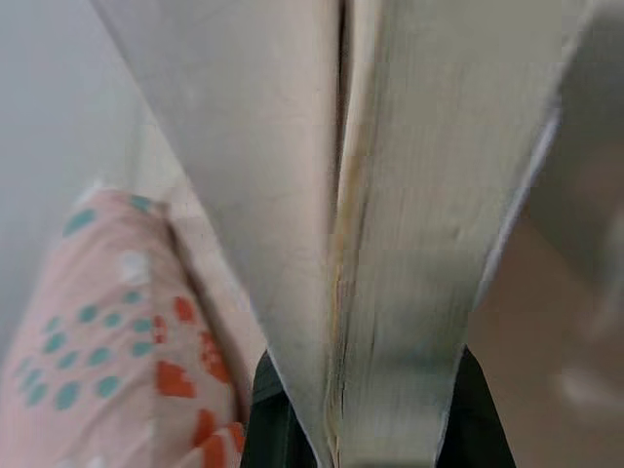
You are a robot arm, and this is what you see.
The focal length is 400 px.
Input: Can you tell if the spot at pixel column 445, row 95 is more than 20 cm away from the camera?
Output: No
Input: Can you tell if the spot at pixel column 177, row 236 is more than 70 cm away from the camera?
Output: No
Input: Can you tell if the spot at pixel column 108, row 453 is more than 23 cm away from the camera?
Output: No
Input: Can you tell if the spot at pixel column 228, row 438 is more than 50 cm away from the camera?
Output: No
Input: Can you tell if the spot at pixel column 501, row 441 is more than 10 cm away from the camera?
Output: No
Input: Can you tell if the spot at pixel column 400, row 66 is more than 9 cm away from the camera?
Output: No
